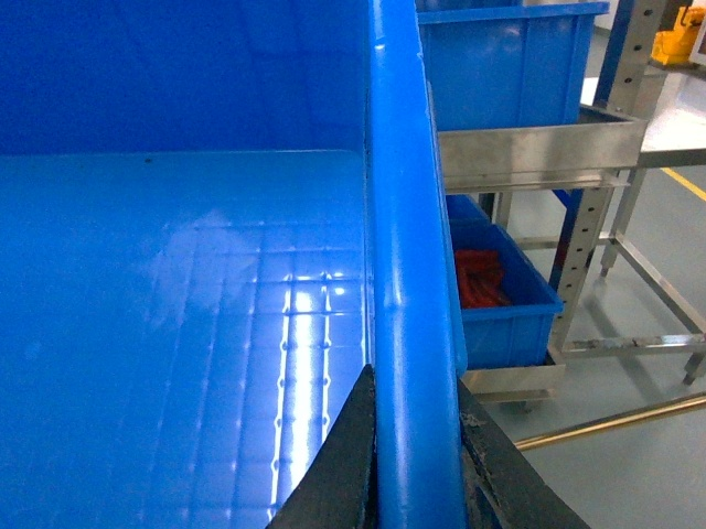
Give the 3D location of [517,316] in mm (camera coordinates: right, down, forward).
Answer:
(362, 100, 1026)

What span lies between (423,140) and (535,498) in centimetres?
8.1

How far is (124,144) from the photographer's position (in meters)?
0.32

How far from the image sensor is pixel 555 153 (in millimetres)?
703

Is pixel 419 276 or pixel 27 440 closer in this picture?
pixel 419 276

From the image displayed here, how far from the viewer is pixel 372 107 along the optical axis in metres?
0.12

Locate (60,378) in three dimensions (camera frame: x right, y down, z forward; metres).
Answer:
(-0.169, 0.059, 0.248)

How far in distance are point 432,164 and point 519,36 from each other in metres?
0.63

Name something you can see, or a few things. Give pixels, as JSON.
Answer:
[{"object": "metal handle", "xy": [618, 419]}]

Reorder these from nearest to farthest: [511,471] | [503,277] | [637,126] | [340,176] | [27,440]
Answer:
[511,471] < [27,440] < [340,176] < [637,126] < [503,277]

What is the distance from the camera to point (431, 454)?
7.1 centimetres

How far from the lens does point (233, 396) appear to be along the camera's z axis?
242 mm

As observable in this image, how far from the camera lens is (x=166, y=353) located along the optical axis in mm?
254

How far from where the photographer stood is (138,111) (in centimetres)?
29.6

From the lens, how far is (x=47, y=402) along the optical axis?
24.2cm

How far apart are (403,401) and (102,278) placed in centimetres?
26.4

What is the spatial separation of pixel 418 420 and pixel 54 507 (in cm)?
22.8

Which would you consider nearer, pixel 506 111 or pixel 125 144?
pixel 125 144
